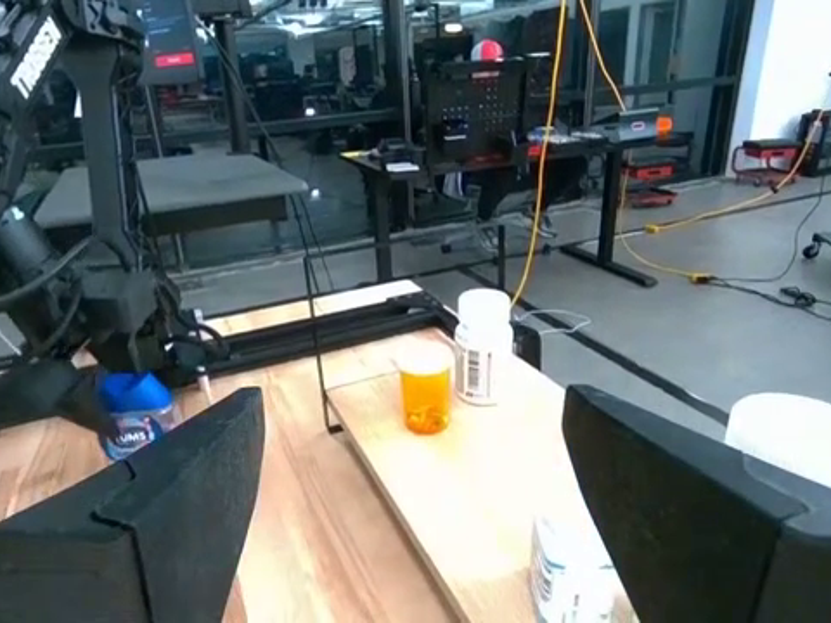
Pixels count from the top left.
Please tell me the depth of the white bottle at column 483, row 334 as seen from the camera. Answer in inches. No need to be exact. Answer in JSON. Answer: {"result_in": 19}
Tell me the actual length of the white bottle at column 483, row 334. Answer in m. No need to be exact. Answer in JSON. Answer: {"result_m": 0.10}
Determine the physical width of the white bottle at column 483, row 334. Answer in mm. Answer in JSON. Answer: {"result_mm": 48}
